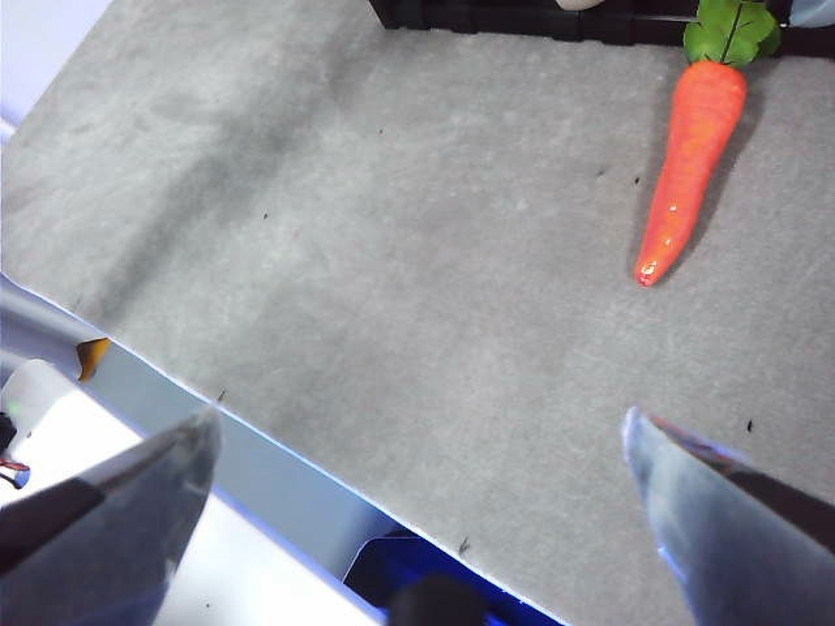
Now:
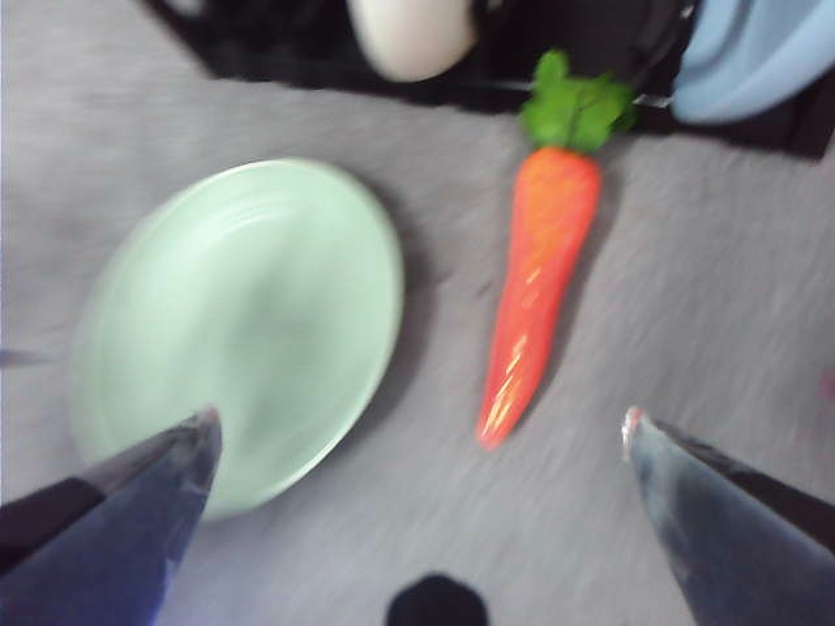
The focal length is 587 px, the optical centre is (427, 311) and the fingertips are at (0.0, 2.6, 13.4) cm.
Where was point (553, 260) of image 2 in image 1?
[706, 146]
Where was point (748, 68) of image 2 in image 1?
out of view
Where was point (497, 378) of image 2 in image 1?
[652, 237]
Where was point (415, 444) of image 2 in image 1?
[576, 290]
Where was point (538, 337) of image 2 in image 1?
[688, 207]
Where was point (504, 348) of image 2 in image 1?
[659, 215]
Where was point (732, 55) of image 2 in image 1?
out of view
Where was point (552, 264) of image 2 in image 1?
[705, 149]
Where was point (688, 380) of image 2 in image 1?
[813, 245]
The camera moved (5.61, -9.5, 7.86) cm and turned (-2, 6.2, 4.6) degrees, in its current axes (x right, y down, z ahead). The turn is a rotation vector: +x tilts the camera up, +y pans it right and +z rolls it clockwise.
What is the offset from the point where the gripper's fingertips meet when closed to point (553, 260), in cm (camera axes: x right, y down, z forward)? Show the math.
Same point in image 1: (706, 146)
Lens distortion: small
Corrected for the turn = (706, 146) rotated by (2, -6.2, -4.6) degrees = (620, 112)
Parallax in y = 112 - 260 = -148 px
Pixels from centre = 112 - 311 = -199 px
Depth = (focal length · move down - pixels from centre · move ahead) / parallax = (587 · (-9.5) - (-199) · 7.86) / (-148) = (-5576.5 - (-1564.14)) / (-148) = -4012.36 / (-148) = 27.1 cm
Right of the camera = (x - centre x) · depth / focal length = (553 - 427) · 27.1 / 587 = 5.8 cm
Down from the camera = (y - centre y) · depth / focal length = (260 - 311) · 27.1 / 587 = -2.4 cm
From the fingertips = (right, down, depth) - fingertips = (5.8, -2.4, 27.1) - (0.0, 2.6, 13.4) = (5.8, -5.0, 13.7) cm
Would the fingertips close on that exact spot? no
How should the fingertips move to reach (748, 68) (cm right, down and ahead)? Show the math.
Same point in image 1: out of view, so can't triangulate
Estimated depth ≈ 22.5 cm
Right of the camera = (x - centre x) · depth / focal length = (748 - 427) · 22.5 / 587 = 12.3 cm
Down from the camera = (y - centre y) · depth / focal length = (68 - 311) · 22.5 / 587 = -9.3 cm
From the fingertips = (right, down, depth) - fingertips = (12.3, -9.3, 22.5) - (0.0, 2.6, 13.4) = (12.3, -11.9, 9.1) cm
Would the fingertips close on that exact spot? no
